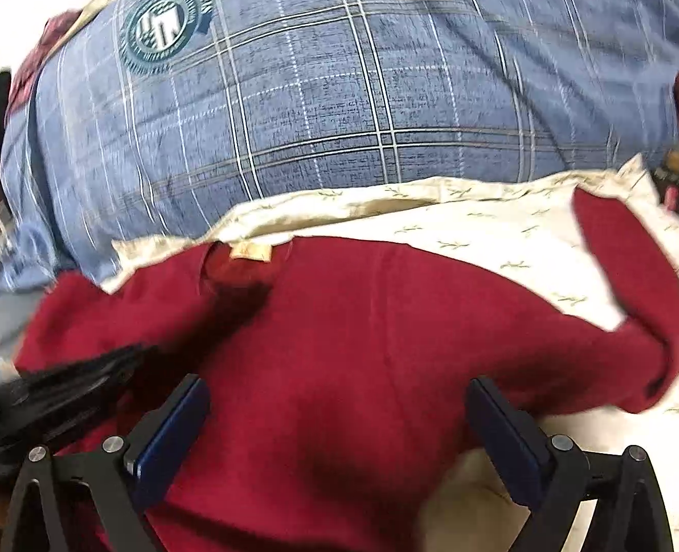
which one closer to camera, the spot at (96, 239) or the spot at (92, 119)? spot at (92, 119)
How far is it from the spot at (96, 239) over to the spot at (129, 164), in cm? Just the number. 14.2
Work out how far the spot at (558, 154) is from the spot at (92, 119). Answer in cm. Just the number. 62.9
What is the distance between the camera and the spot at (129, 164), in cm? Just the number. 34.0
